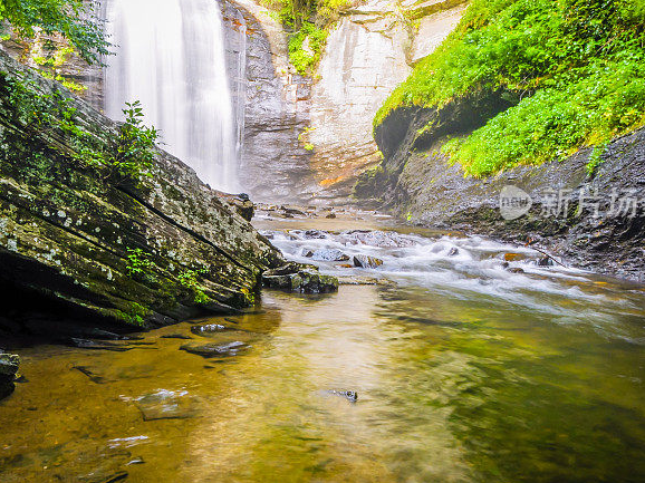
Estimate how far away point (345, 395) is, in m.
2.404
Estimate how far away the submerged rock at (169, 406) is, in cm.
213.3
